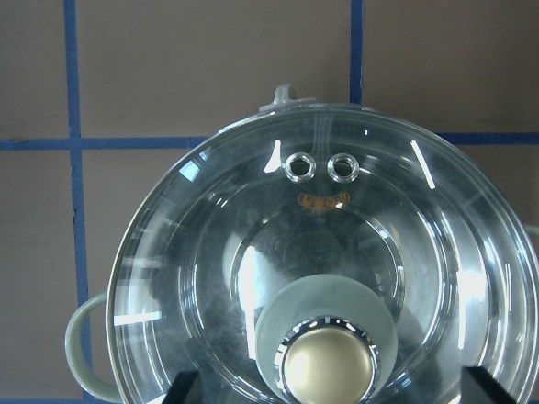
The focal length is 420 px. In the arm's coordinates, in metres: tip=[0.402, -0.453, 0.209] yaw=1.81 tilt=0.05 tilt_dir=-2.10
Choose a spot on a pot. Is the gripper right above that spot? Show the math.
Pot: pixel (313, 317)
Where the gripper would land: (326, 358)
Offset right in the image ~ -0.005 m
Offset up in the image ~ 0.015 m
Image right, in the arm's axes = (cos(yaw), sin(yaw)) = (cos(1.81), sin(1.81)) = (-0.237, 0.972)
Image up, in the arm's axes = (-sin(yaw), cos(yaw)) = (-0.972, -0.237)
Move = offset right * image right + offset up * image up = -0.005 * (-0.237, 0.972) + 0.015 * (-0.972, -0.237) = (-0.013, -0.008) m
Target = tip + move = (0.402, -0.453) + (-0.013, -0.008) = (0.389, -0.461) m
Length of the move = sqrt((-0.013)**2 + (-0.008)**2) = 0.015 m
Lined up (within 0.02 m)? 0.015 < 0.02, so yes
